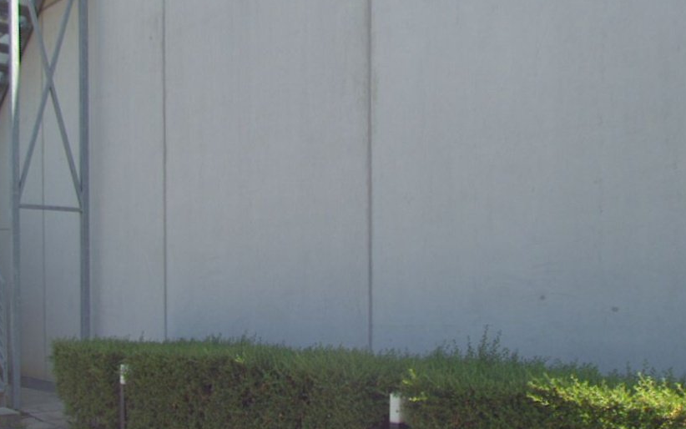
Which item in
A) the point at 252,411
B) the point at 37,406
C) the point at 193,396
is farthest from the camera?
the point at 37,406

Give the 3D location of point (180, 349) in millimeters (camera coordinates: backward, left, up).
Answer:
(-6906, 1380, -1109)

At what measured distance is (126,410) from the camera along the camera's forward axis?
6336 millimetres

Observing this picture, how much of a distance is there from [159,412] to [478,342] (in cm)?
242

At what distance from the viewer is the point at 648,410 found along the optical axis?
11.3 ft

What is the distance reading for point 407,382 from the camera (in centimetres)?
458

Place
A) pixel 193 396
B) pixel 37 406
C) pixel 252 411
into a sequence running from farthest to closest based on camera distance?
pixel 37 406 → pixel 193 396 → pixel 252 411

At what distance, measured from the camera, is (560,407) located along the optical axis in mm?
3700

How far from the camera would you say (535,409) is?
149 inches

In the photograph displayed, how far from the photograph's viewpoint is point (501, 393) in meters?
3.95

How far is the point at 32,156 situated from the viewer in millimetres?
10561

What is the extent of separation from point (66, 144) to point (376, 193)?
205 inches

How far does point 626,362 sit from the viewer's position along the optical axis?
479cm

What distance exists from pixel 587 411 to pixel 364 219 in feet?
9.66

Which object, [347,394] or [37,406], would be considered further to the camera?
[37,406]

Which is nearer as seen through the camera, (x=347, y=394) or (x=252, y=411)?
(x=347, y=394)

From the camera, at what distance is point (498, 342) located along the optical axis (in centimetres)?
539

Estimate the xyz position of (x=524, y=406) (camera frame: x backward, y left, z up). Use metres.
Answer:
(-3.81, -0.82, -0.85)

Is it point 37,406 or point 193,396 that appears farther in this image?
point 37,406

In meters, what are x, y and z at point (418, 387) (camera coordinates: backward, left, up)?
(-4.55, -0.41, -0.92)

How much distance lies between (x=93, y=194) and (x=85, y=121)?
0.79 m

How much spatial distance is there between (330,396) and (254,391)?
2.33 ft

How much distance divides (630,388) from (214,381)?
2.79 m
